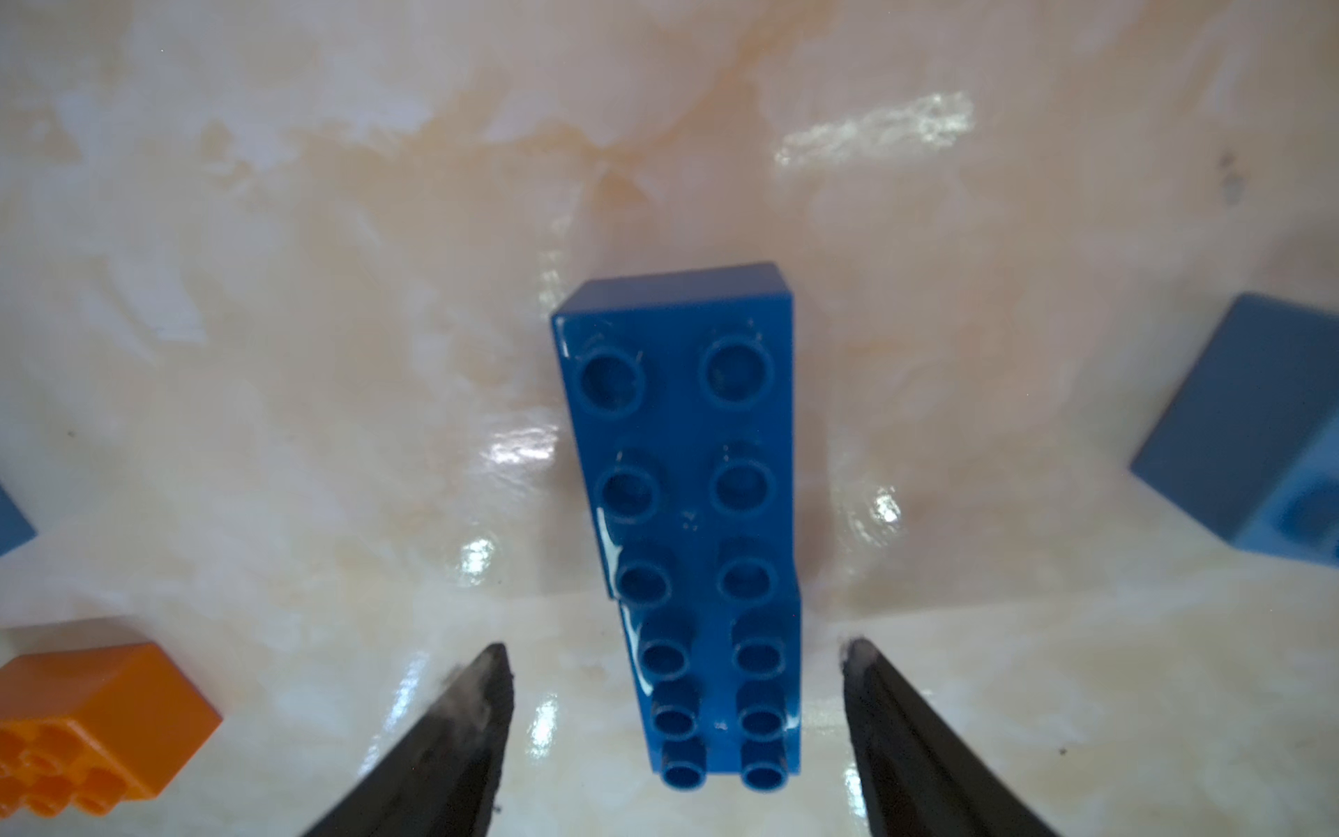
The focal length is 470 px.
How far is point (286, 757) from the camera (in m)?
0.144
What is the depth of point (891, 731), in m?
0.080
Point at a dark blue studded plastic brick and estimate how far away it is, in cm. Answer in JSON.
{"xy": [676, 356], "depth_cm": 6.2}
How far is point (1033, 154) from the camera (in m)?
0.068
